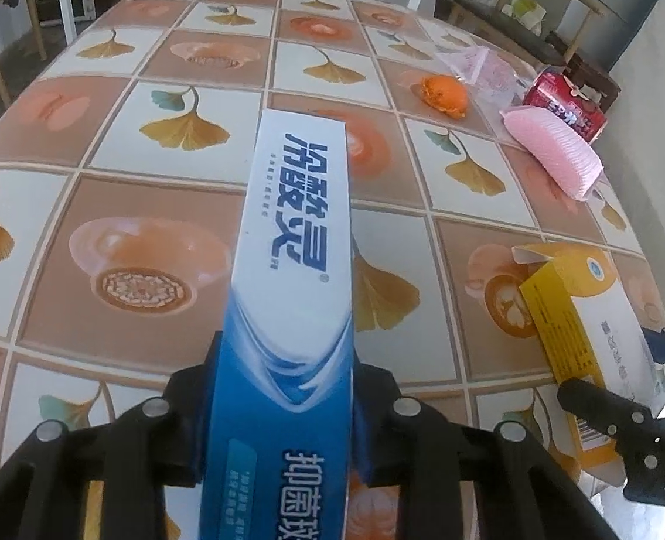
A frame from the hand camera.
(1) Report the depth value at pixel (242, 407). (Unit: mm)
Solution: about 77 mm
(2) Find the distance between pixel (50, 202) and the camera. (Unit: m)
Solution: about 0.14 m
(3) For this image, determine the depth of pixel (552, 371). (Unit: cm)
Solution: about 17 cm
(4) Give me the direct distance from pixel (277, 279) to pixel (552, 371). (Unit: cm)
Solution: about 17 cm
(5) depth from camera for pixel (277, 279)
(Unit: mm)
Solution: about 97 mm
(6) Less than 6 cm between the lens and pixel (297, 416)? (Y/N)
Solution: N
